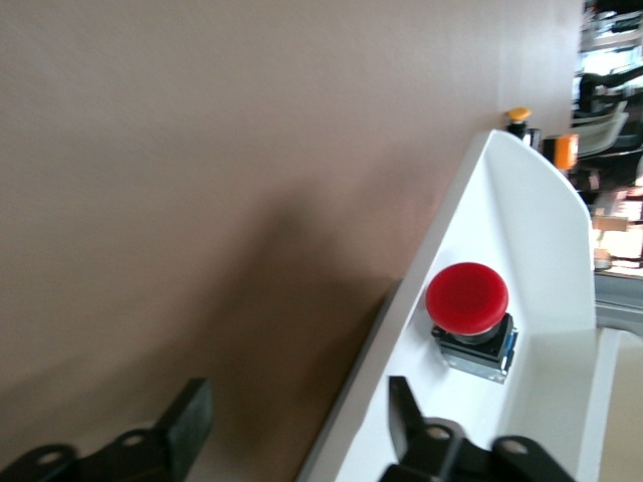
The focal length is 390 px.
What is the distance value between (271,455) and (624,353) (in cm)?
32.8

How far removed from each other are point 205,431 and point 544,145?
1.107 meters

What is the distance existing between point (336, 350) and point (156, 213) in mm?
238

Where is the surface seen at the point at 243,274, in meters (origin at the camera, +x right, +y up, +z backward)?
(-0.060, -0.022, -0.290)

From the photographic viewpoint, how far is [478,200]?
0.261m

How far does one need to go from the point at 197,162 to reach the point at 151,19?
8.1 cm

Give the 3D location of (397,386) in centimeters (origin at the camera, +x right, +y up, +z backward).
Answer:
(2.7, -5.2, -14.3)

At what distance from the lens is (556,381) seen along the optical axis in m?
0.352

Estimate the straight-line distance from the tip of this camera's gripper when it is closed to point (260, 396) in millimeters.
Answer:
175

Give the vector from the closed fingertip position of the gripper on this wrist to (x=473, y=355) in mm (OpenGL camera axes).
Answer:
(93, 1, -51)

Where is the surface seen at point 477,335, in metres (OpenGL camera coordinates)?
(0.079, -0.047, -0.201)

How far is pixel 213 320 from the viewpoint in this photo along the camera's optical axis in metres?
0.274

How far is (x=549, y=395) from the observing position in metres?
0.346

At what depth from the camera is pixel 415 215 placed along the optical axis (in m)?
0.497

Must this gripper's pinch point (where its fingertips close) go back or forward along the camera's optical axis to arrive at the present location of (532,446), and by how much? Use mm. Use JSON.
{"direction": "back", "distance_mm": 62}

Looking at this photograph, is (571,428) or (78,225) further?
(571,428)

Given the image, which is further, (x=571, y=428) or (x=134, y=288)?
(x=571, y=428)

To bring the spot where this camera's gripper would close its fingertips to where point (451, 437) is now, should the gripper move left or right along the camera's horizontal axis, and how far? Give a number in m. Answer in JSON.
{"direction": "right", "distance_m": 0.046}

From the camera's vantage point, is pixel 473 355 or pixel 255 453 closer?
pixel 473 355

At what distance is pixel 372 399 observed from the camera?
163 millimetres

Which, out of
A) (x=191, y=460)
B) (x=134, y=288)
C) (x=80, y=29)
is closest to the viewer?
(x=191, y=460)

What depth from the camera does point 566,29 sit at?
3.522 feet

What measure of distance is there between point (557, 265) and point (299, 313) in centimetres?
21.9

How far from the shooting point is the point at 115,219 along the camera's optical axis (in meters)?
0.214

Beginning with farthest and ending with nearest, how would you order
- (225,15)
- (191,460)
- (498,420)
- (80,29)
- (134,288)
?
(498,420)
(225,15)
(134,288)
(80,29)
(191,460)

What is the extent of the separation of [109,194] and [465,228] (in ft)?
0.699

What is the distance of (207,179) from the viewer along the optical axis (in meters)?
0.256
